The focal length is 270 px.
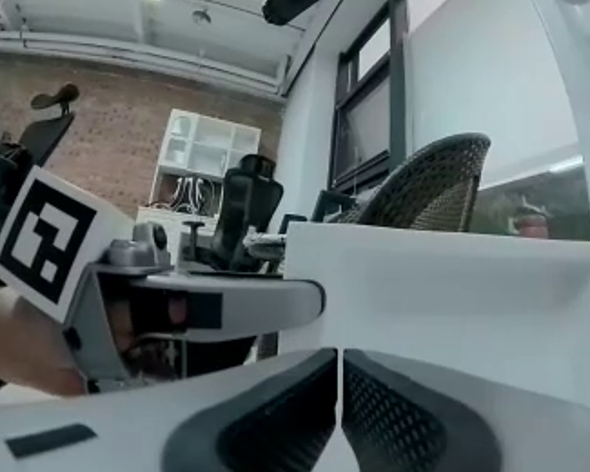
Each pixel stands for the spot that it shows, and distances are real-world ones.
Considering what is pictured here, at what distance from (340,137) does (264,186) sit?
3.028ft

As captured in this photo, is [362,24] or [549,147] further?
[362,24]

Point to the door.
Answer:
(491, 291)

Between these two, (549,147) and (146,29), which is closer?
(549,147)

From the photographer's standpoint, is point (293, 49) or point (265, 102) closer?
point (293, 49)

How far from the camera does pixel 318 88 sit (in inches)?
96.58

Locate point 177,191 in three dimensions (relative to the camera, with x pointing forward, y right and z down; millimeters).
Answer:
(2576, -1133, -411)

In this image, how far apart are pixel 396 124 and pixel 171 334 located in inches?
66.25

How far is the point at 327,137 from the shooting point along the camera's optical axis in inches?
95.55

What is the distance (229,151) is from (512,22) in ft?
9.233

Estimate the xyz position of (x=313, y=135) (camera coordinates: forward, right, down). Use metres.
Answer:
(2.387, 0.148, -0.910)

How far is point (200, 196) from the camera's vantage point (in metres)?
2.529

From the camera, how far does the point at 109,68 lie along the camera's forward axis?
2.877 meters

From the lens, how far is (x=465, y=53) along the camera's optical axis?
3.501 feet

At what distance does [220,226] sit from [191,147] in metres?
1.429

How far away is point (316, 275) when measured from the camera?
0.556ft

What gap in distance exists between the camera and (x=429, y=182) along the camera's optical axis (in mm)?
358

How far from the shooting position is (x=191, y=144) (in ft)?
9.386
